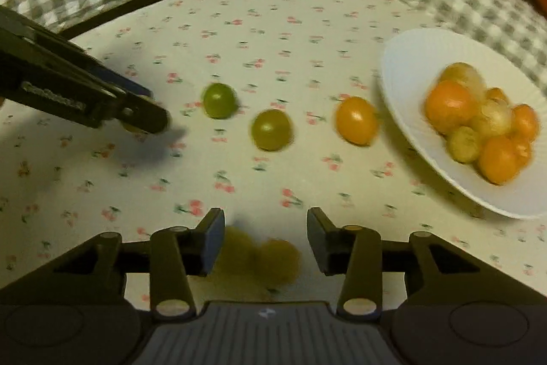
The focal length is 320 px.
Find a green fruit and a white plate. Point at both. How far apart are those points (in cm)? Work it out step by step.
Green fruit: at (219, 100), depth ≈ 23.3 cm
White plate: at (413, 60), depth ≈ 26.0 cm
Offset in the image plane ≈ 17.4 cm
Depth offset = 26.0 − 23.3 = 2.7 cm
Total distance = √(offset in the image plane² + depth offset²) = √(17.4² + 2.7²) = 17.6 cm
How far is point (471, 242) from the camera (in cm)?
19.0
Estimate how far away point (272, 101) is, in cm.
26.0
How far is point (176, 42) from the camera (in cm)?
30.2
